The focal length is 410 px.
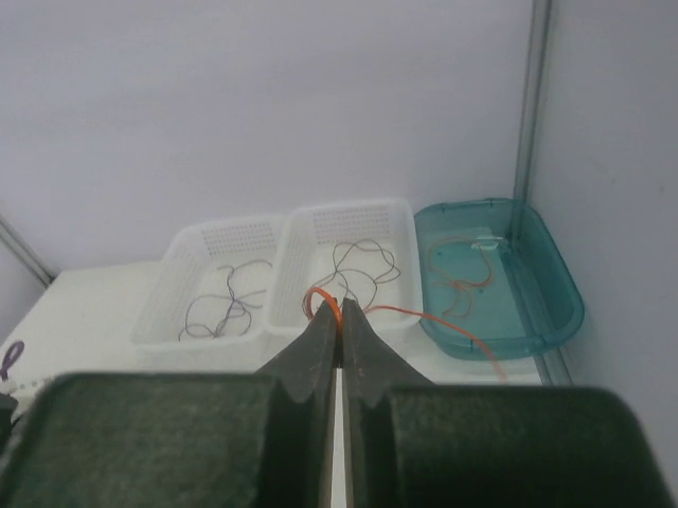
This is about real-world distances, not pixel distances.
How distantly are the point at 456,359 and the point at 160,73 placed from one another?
28.30 inches

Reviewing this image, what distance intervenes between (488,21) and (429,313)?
490 mm

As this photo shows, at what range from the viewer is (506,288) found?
2.555 feet

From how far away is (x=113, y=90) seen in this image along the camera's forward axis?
76.1 centimetres

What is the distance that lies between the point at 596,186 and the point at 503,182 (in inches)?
11.97

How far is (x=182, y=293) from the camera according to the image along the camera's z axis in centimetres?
89.1

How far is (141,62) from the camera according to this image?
0.724 metres

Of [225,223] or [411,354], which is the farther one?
[225,223]

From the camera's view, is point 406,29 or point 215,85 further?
point 215,85

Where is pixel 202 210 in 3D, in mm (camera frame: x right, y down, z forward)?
(-312, -113, 936)

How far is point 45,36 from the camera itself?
2.316ft

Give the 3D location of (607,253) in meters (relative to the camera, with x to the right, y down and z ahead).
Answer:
(0.347, -0.008, 0.532)

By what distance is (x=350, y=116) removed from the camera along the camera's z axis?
769 millimetres

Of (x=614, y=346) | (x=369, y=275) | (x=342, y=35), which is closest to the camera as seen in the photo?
(x=614, y=346)

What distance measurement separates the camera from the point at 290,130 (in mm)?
794

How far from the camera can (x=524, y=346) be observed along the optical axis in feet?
2.008

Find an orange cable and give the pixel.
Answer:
(440,319)
